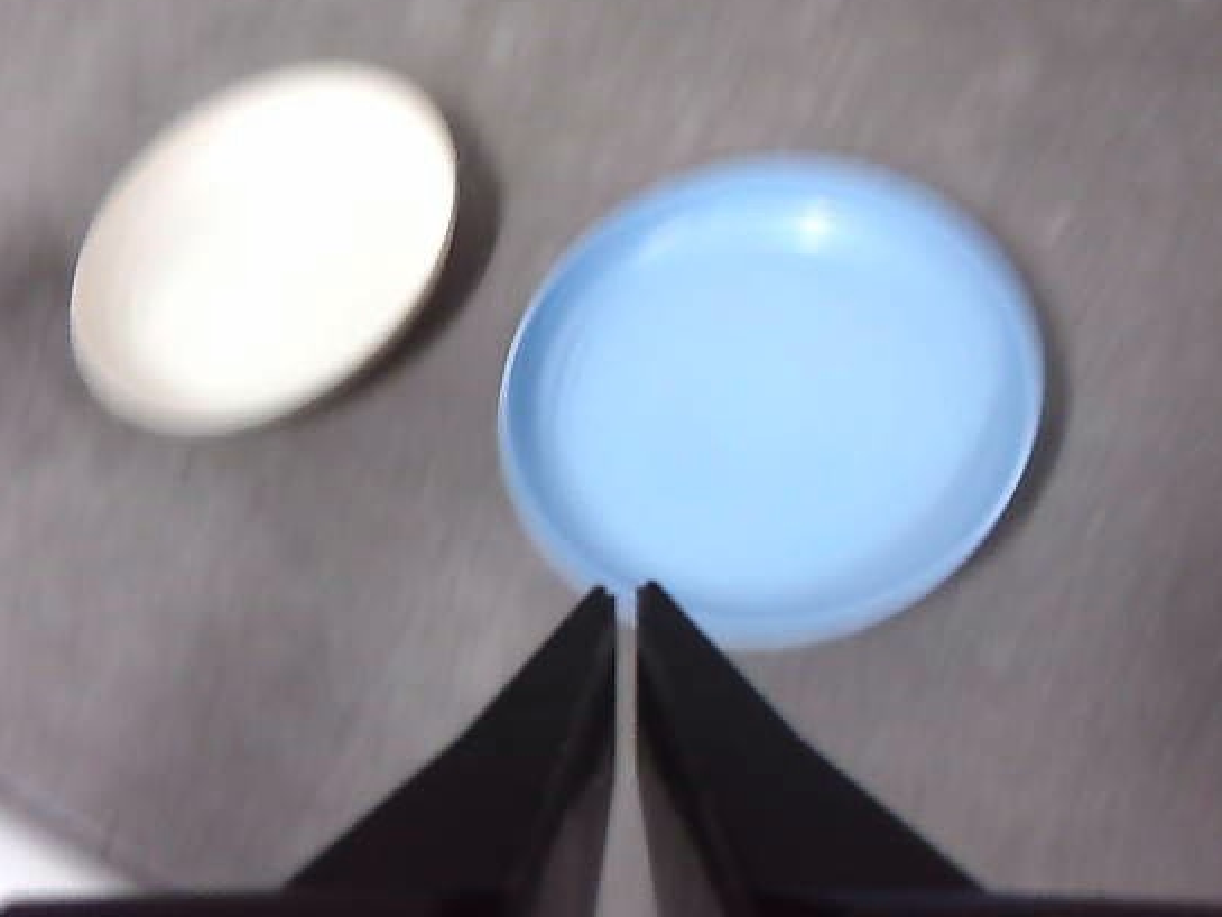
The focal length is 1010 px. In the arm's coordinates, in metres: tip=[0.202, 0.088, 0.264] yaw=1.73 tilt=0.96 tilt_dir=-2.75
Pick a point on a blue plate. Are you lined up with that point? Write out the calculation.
Blue plate: pixel (774, 391)
Spot straight below the gripper: (857, 858)
Offset right in the image ≈ -0.012 m
Offset up in the image ≈ 0.166 m
Image right, in the arm's axes = (cos(yaw), sin(yaw)) = (cos(1.73), sin(1.73)) = (-0.159, 0.987)
Image up, in the arm's axes = (-sin(yaw), cos(yaw)) = (-0.987, -0.159)
Move = offset right · image right + offset up · image up = -0.012 · (-0.159, 0.987) + 0.166 · (-0.987, -0.159) = (-0.162, -0.038) m
New position = tip + move = (0.202, 0.088) + (-0.162, -0.038) = (0.040, 0.050) m
Length of the move = √((-0.162)² + (-0.038)²) = 0.166 m
Lined up (within 0.02 m)? 0.166 ≥ 0.02, so no
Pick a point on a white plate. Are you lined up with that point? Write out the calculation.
White plate: pixel (265, 243)
Spot straight below the gripper: (857, 858)
Offset right in the image ≈ -0.253 m
Offset up in the image ≈ 0.279 m
Image right, in the arm's axes = (cos(yaw), sin(yaw)) = (cos(1.73), sin(1.73)) = (-0.159, 0.987)
Image up, in the arm's axes = (-sin(yaw), cos(yaw)) = (-0.987, -0.159)
Move = offset right · image right + offset up · image up = -0.253 · (-0.159, 0.987) + 0.279 · (-0.987, -0.159) = (-0.235, -0.294) m
New position = tip + move = (0.202, 0.088) + (-0.235, -0.294) = (-0.033, -0.206) m
Length of the move = √((-0.235)² + (-0.294)²) = 0.376 m
Lined up (within 0.02 m)? 0.376 ≥ 0.02, so no
